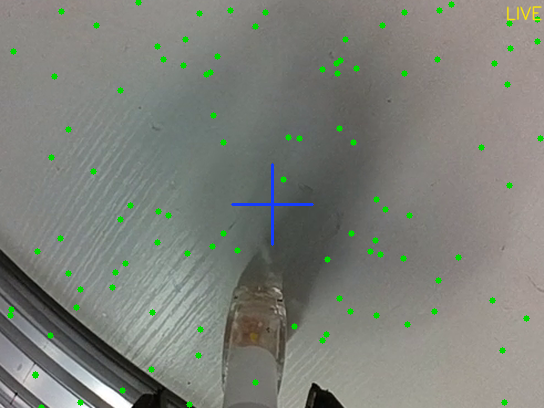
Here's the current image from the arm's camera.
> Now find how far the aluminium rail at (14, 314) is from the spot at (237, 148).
Roughly 12.7 cm in a straight line.
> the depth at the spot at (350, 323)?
Approximately 15.3 cm.
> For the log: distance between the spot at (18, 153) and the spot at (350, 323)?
Best guess: 16.2 cm.
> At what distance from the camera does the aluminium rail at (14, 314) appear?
Roughly 14.2 cm.
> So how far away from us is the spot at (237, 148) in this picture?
About 14.3 cm from the camera.
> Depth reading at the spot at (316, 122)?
About 14.2 cm.
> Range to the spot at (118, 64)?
Somewhere near 13.7 cm.
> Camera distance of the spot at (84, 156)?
Approximately 14.2 cm.
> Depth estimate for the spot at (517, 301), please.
Close to 15.3 cm.
